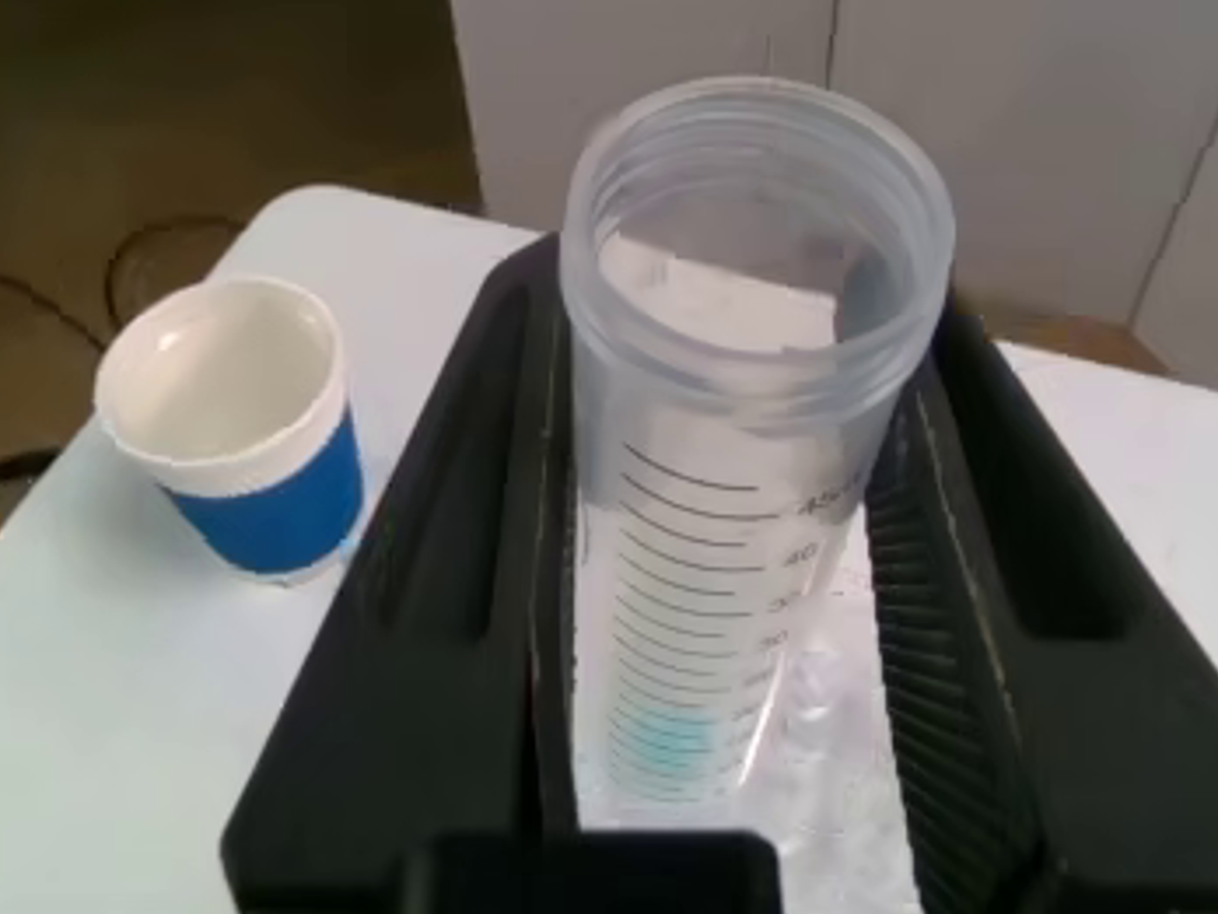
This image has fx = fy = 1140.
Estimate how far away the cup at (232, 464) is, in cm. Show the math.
True size ≈ 10.0 cm
Edge pixels: (204, 286), (250, 573)
Apparent size = √((250 - 204)² + (573 - 286)²) = 291 px
Depth = focal length · true size / apparent size = 1140 · 10.0 / 291 = 39.2 cm
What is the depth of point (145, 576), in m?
0.41
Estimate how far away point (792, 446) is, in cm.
9.9
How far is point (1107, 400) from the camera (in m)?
0.44
